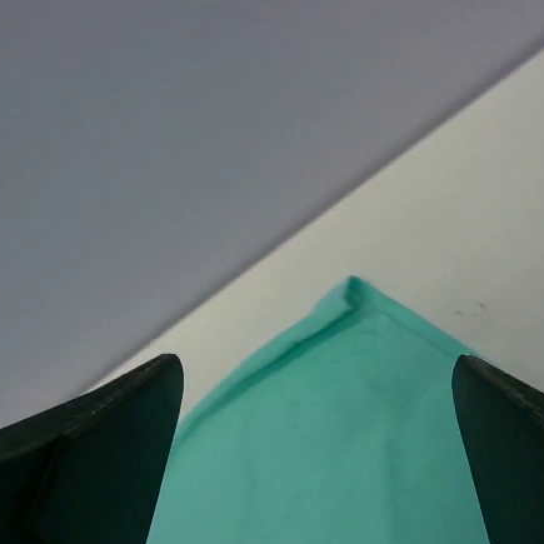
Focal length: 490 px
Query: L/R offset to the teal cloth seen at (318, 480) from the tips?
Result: 0.3 cm to the right
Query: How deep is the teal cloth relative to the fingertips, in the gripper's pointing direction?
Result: 3.5 cm
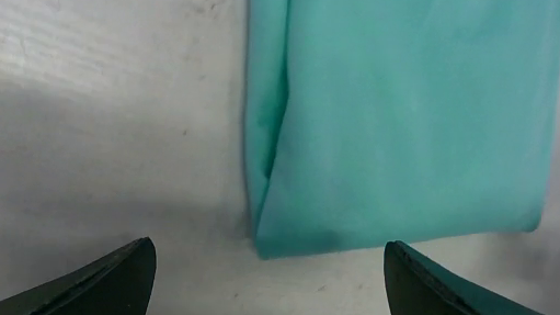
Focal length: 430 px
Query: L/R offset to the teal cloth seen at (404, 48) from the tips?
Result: 5.9 cm to the right
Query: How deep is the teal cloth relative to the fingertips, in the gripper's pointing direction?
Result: 10.0 cm
